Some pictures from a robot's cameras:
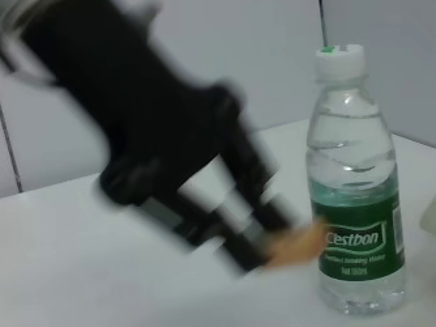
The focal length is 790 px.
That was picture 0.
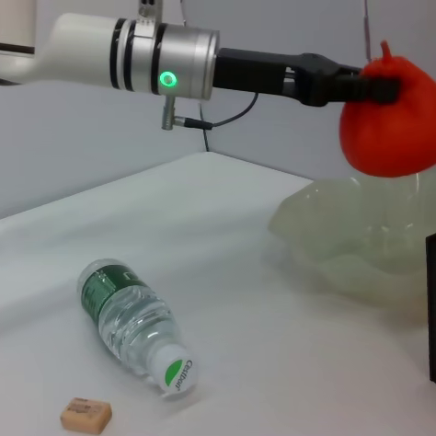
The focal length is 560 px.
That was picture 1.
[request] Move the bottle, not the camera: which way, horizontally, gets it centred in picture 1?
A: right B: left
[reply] A: right
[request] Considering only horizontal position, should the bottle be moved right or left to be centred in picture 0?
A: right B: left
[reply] B: left
